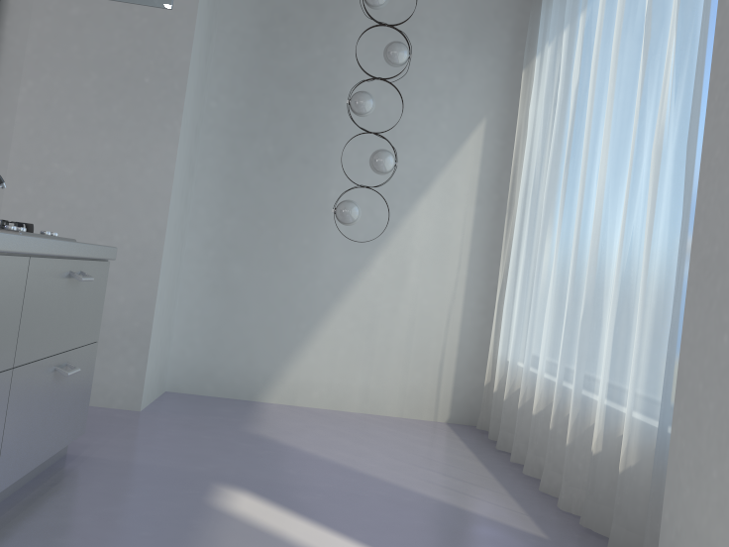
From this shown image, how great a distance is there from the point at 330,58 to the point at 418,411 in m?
2.51

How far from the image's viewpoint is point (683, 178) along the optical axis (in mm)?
3128

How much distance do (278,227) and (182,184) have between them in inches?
31.5

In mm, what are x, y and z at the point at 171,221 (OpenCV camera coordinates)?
(-1141, -311, 5271)

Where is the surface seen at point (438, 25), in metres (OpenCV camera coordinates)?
(0.52, -1.74, 6.08)

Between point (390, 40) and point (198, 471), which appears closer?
point (198, 471)

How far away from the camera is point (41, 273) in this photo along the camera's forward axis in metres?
2.96

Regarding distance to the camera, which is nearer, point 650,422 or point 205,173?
point 650,422

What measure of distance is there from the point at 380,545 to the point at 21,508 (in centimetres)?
122

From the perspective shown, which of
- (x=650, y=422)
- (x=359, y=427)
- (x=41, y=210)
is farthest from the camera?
(x=359, y=427)

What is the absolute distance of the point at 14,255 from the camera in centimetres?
270

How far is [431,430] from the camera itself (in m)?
5.68

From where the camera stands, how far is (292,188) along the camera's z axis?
19.8 feet

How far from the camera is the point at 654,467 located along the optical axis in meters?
2.92

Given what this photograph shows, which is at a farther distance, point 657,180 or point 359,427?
point 359,427

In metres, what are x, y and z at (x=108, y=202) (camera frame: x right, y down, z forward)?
(-1.47, -0.41, 5.11)

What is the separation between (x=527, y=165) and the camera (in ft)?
17.9

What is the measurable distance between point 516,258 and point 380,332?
1.15m

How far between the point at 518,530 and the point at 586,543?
27 centimetres

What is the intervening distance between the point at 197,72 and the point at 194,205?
957 millimetres

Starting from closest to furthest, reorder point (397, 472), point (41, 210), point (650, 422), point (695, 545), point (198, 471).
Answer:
point (695, 545) → point (650, 422) → point (198, 471) → point (397, 472) → point (41, 210)

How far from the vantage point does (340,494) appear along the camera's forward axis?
147 inches

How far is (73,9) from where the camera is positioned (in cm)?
509
